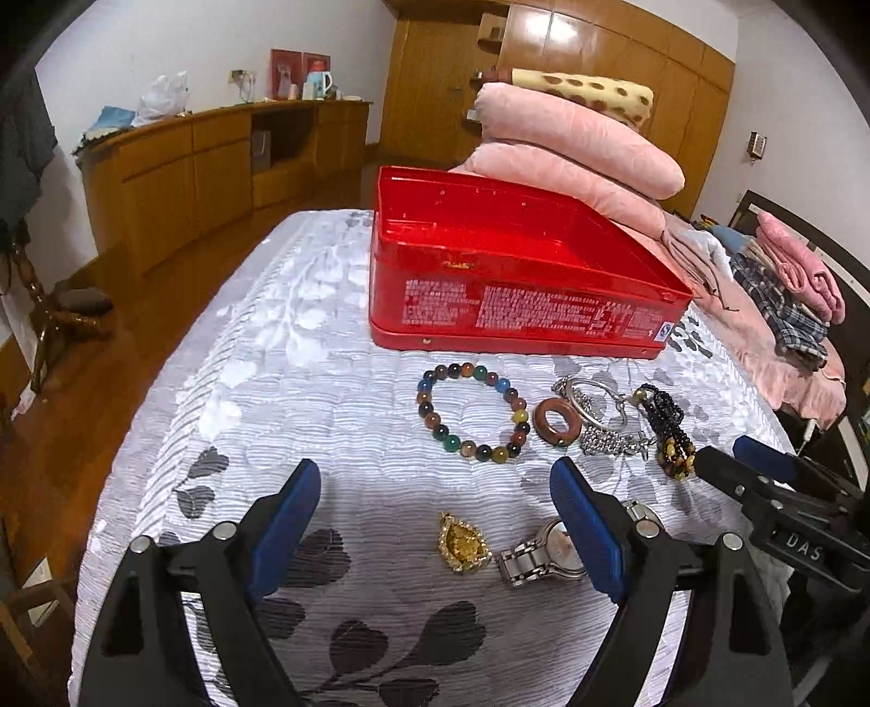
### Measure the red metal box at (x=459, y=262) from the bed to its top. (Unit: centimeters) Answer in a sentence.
I'd say 6.8cm.

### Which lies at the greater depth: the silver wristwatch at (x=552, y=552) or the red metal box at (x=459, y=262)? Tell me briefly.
Probably the red metal box.

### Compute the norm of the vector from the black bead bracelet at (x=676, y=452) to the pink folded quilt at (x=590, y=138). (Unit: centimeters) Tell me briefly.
Roughly 88.6cm.

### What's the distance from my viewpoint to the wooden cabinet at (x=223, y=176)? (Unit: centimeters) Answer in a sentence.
It's about 114.3cm away.

